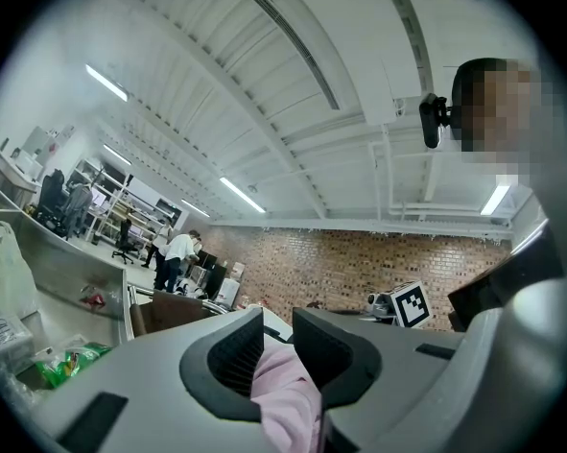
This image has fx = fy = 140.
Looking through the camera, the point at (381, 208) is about 231.5 centimeters away.
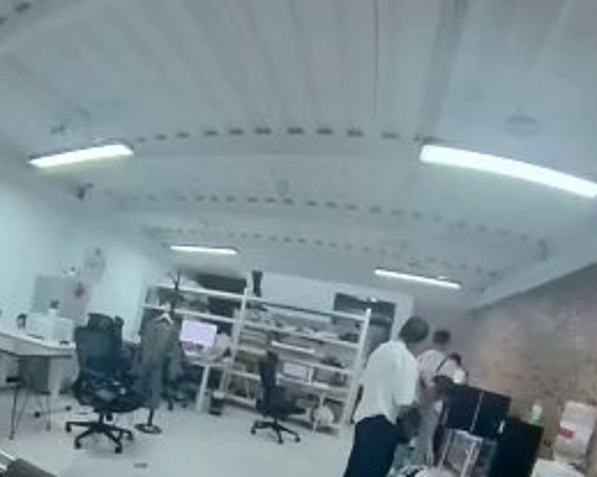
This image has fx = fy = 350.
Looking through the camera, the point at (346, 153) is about 303.5 centimeters away.
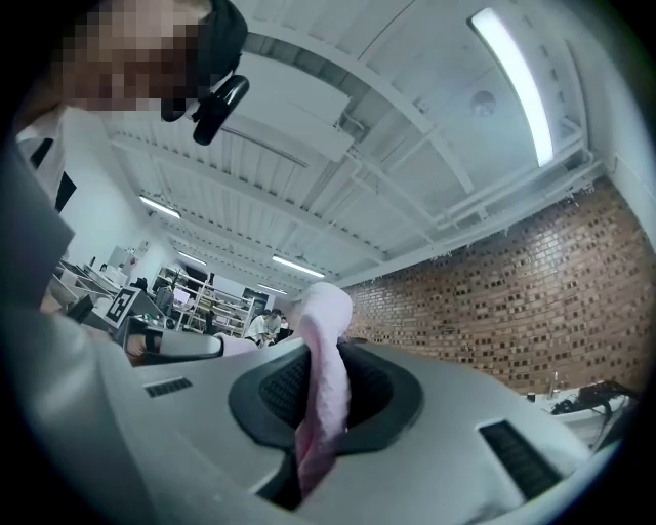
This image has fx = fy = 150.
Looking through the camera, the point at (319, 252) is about 333.6 centimeters away.
